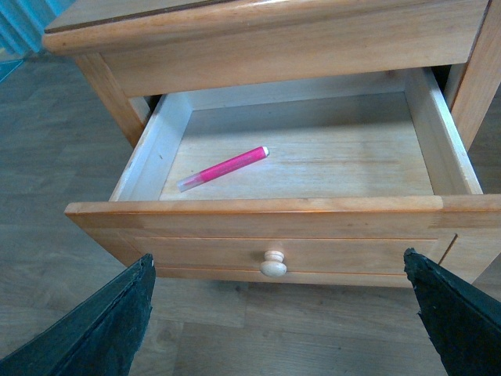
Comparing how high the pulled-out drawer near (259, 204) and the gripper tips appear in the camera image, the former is higher.
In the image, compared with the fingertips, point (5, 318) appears lower.
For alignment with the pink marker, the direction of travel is left.
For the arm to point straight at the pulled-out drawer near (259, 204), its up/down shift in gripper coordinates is 6cm down.
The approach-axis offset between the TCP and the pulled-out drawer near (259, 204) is 13cm.
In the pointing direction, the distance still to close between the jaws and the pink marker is 30cm.
